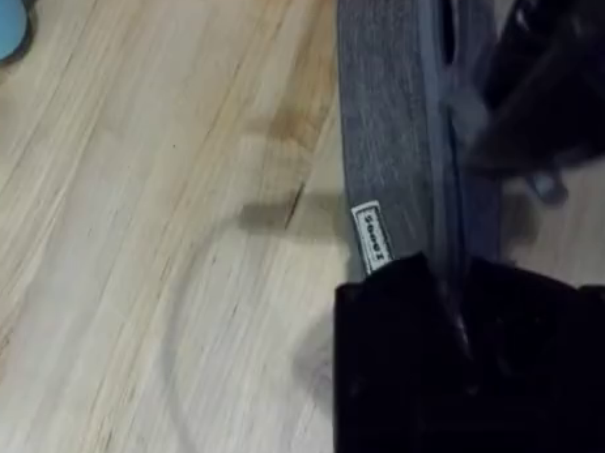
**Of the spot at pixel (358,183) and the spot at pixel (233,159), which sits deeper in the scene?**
the spot at pixel (233,159)

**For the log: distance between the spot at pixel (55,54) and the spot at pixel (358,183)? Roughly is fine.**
224 mm

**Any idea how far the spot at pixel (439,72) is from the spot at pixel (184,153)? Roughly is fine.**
165 mm

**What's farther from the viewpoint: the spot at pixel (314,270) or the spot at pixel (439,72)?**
the spot at pixel (314,270)

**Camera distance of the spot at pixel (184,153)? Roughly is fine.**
296 mm

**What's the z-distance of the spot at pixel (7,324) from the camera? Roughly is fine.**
303 mm

